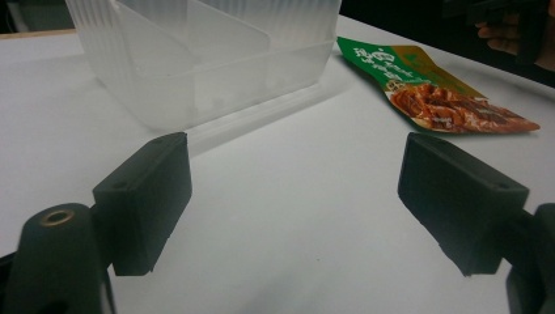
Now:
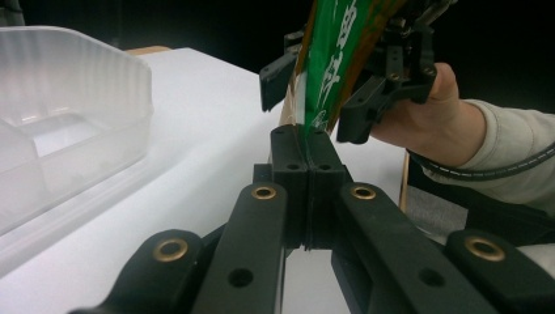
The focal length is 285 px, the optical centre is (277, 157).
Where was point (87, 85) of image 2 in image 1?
[274, 21]
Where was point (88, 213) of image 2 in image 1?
[286, 111]
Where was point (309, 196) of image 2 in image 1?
moved
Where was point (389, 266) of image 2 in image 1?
on the gripper
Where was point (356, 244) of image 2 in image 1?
on the gripper
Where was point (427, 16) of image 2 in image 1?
moved
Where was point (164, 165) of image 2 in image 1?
[334, 90]
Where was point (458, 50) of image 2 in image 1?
out of view
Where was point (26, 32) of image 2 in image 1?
out of view
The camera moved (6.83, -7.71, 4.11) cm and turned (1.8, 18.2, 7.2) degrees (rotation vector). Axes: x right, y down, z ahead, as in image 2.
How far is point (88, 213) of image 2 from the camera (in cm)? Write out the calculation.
In image 1: (286, 111)
Lens distortion: small
Corrected for the turn = (286, 111) rotated by (-1.8, -18.2, -7.2) degrees = (188, 123)
Shift in x = 188 − 88 = 100 px
Pixels from centre = 188 − 277 = -89 px
Depth = (focal length × move right − pixels from centre × move ahead) / shift = (285 × 6.83 − (-89) × 4.11) / 100 = (1946.55 − (-365.79)) / 100 = 2312.34 / 100 = 23.1 cm
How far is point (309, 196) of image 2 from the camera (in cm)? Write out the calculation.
In image 1: it moved, so can't triangulate
Depth by eye ≈ 8.6 cm
